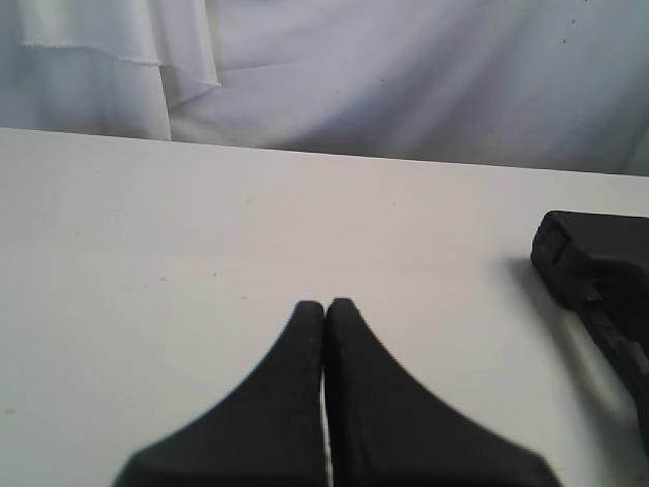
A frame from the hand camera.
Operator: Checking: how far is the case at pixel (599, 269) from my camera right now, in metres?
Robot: 0.414 metres.
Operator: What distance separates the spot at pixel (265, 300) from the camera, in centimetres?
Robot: 42.7 centimetres.
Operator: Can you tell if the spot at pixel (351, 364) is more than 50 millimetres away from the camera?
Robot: Yep.
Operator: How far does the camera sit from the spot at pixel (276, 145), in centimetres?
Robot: 91.2 centimetres.
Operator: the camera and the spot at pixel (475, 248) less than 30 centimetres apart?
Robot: Nope.
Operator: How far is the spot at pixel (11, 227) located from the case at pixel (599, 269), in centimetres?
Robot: 52.9 centimetres.
